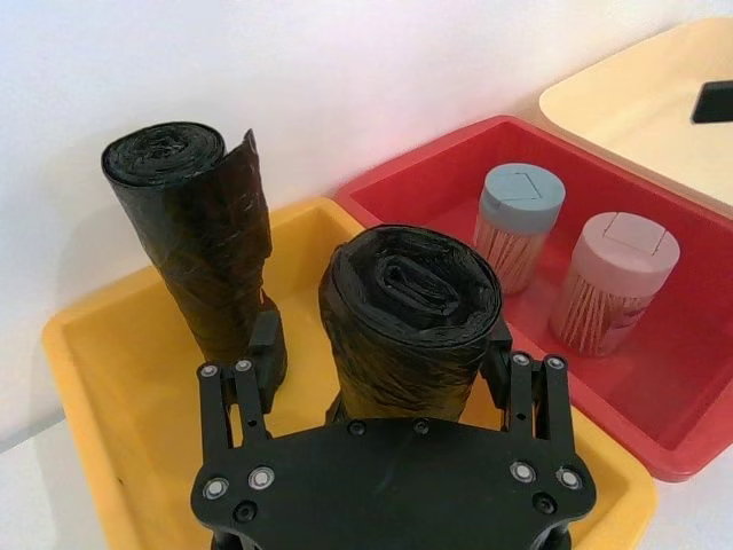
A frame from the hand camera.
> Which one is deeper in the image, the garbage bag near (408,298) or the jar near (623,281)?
the jar
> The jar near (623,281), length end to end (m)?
about 0.087 metres
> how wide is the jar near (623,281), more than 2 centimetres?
yes
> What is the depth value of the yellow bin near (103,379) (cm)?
about 25.0 centimetres
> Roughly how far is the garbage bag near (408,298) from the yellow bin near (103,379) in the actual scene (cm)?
about 20.6 centimetres
